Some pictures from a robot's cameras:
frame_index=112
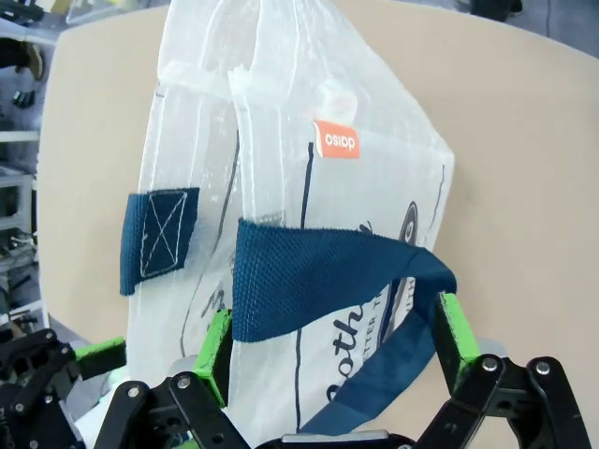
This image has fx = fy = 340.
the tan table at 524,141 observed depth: 31 centimetres
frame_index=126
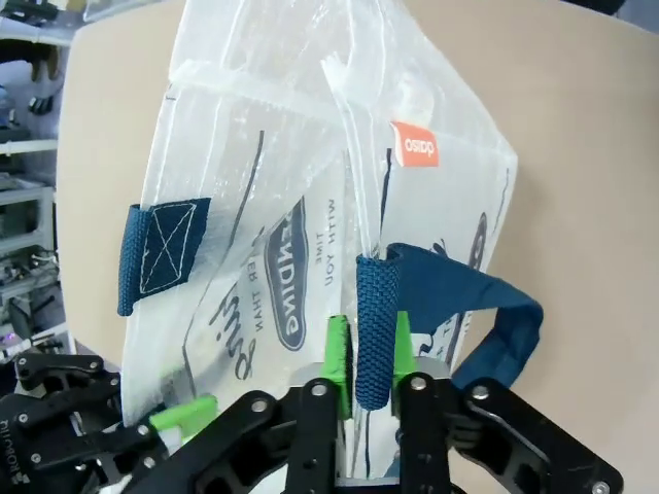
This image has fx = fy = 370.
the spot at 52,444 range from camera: 12 centimetres
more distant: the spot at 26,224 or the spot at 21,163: The spot at 21,163
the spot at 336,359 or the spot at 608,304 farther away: The spot at 608,304
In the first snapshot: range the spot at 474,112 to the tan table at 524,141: 7 centimetres
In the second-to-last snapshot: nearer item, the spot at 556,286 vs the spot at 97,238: The spot at 556,286
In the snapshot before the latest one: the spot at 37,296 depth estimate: 190 centimetres
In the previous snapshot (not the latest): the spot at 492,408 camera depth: 9 centimetres
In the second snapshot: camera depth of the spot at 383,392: 12 centimetres
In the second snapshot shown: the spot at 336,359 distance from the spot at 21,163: 307 centimetres
